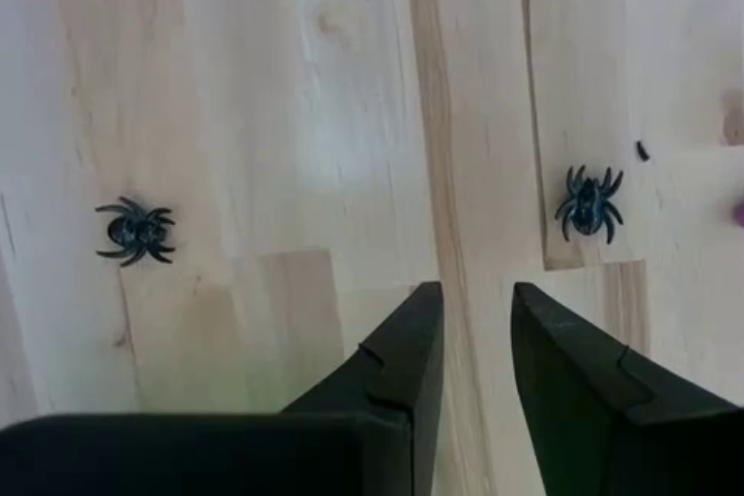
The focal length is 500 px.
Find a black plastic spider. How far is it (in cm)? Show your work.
Position in the image: (138, 231)
Edges: (106, 232), (167, 230)
Span in the image = √((167 − 106)² + (232 − 230)²) = 61 px
Actual span ≈ 2.5 cm
Distance = focal length × actual span / span in the image = 500 × 2.5 / 61 = 20.5 cm
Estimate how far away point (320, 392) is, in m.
0.06
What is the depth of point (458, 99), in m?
0.20
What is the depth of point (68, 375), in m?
0.21
